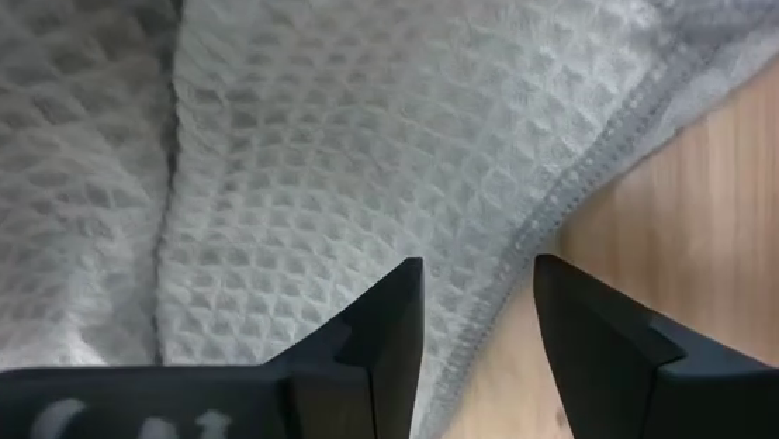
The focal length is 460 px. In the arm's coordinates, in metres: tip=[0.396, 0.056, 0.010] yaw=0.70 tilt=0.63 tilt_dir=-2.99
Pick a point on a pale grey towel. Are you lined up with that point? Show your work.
Pale grey towel: at (374, 151)
Spot straight below the gripper: (486, 273)
Gap right in the picture ≈ -0.030 m
Gap up in the picture ≈ 0.031 m
Picture right, in the arm's axes = (cos(yaw), sin(yaw)) = (cos(0.70), sin(0.70)) = (0.765, 0.644)
Picture up, in the arm's axes = (-sin(yaw), cos(yaw)) = (-0.644, 0.765)
Move = gap right × picture right + gap up × picture up = -0.030 × (0.765, 0.644) + 0.031 × (-0.644, 0.765) = (-0.043, 0.004) m
Target = tip + move = (0.396, 0.056) + (-0.043, 0.004) = (0.353, 0.060) m
Length of the move = √((-0.043)² + 0.004²) = 0.043 m
Lined up (within 0.02 m)? 0.043 ≥ 0.02, so no
